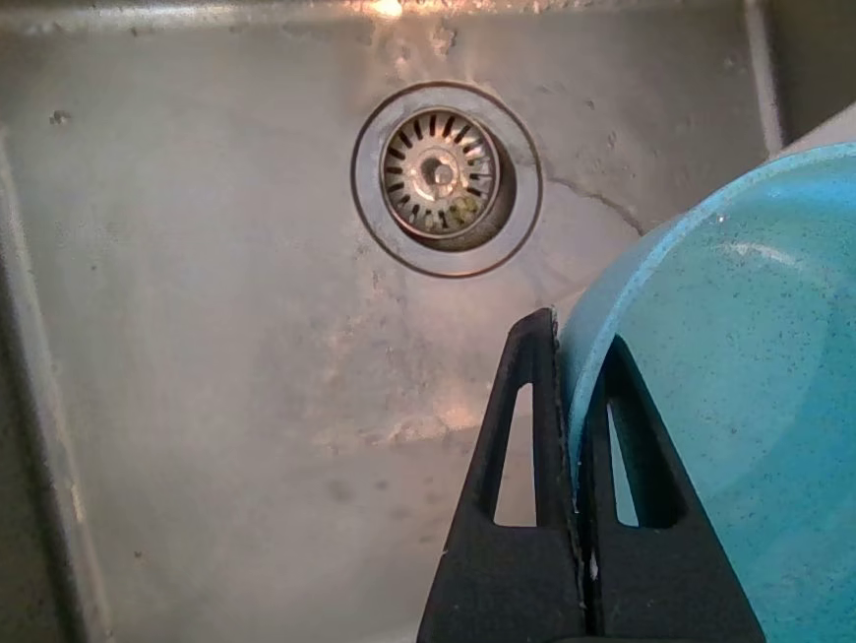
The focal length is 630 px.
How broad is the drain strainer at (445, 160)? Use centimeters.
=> around 12 cm
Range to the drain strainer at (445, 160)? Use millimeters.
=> around 390 mm
